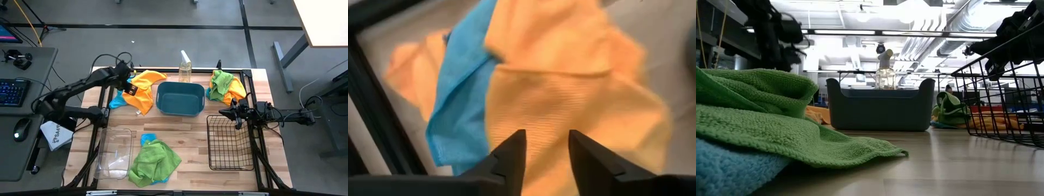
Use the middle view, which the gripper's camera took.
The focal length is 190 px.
Query: How close are the fingertips to the dark frame rail at (379, 117), distance-wise in inches? Reply in plain English.
Result: The dark frame rail at (379, 117) lies roughly 7.6 in from the fingertips.
